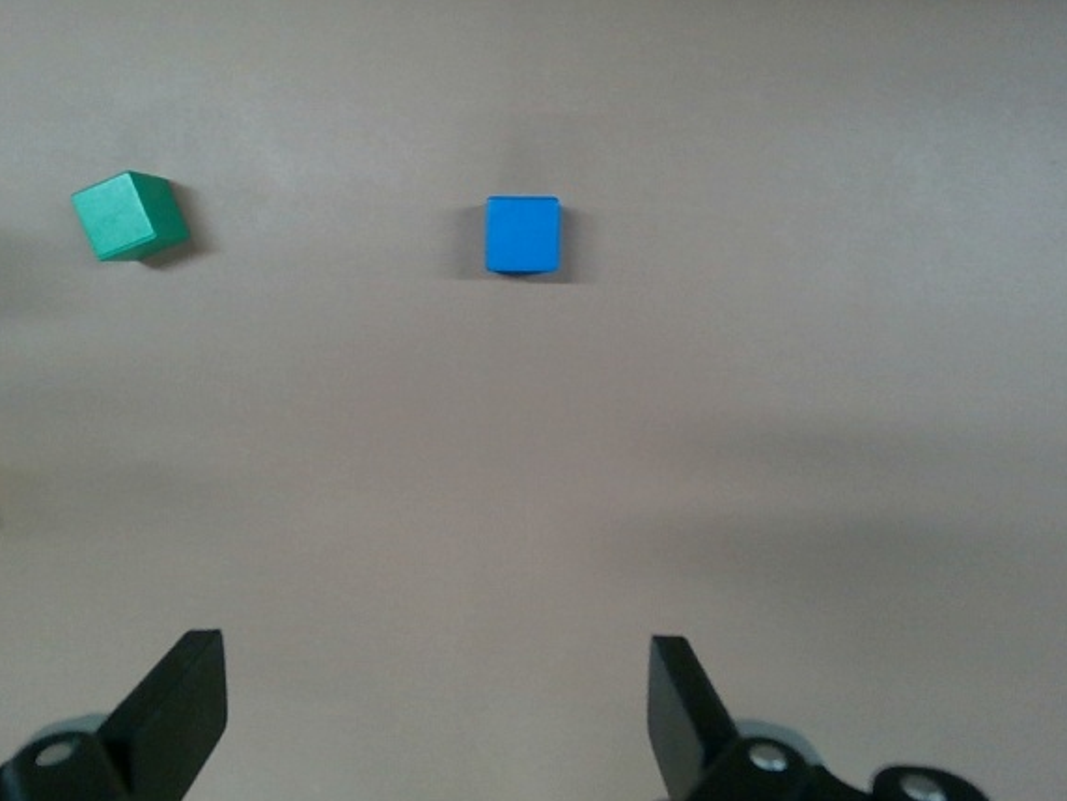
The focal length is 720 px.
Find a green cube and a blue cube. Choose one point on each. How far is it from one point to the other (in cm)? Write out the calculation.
Green cube: at (129, 217), depth ≈ 50.1 cm
Blue cube: at (519, 223), depth ≈ 48.1 cm
Difference across the image ≈ 27.2 cm
Depth difference = 50.1 - 48.1 = 2.0 cm
Straight-line distance = sqrt(difference across the image^2 + depth difference^2) = sqrt(27.2^2 + 2.0^2) = 27.3 cm
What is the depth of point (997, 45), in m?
0.493
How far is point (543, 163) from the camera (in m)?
0.525
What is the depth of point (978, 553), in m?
0.556
